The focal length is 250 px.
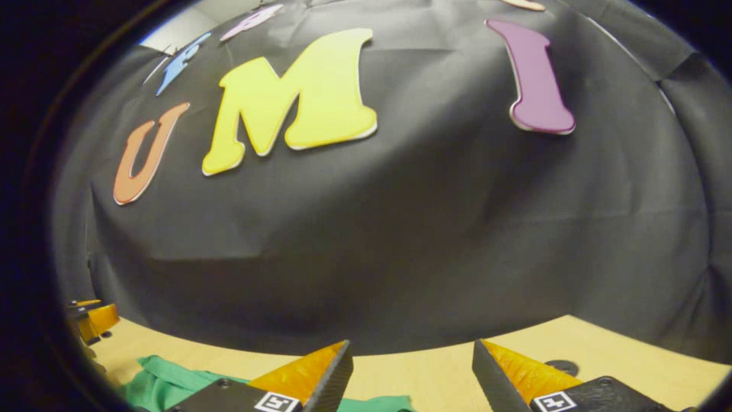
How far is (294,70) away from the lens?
0.390m

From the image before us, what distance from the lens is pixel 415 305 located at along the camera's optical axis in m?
0.327

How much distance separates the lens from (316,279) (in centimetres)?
34.3

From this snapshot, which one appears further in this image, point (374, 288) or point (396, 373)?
point (374, 288)

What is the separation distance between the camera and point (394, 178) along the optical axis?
333mm

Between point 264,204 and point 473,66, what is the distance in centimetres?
42.5

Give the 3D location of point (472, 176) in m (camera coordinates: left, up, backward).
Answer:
(-0.149, 0.051, -0.323)

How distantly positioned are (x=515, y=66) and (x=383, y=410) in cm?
60.8

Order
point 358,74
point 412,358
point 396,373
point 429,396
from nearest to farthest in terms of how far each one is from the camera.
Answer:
point 429,396, point 396,373, point 412,358, point 358,74

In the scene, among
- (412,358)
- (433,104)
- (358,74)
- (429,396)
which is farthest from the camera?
(358,74)

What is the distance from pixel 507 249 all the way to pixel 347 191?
25.3cm

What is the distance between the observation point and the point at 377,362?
278 millimetres

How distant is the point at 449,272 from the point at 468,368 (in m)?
0.159

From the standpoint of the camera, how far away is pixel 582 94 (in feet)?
0.943

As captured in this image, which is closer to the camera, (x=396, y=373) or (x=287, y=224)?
(x=396, y=373)

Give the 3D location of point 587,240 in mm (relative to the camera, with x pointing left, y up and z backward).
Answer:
(-366, -52, -278)

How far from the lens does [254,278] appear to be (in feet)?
1.149

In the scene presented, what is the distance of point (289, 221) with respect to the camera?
34.6 centimetres

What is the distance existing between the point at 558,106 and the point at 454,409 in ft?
1.744

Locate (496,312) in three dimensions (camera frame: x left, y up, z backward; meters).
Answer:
(-0.200, -0.187, -0.307)

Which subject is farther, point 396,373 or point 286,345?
point 286,345

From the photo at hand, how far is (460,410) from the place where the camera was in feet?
0.472

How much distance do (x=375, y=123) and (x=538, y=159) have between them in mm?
260
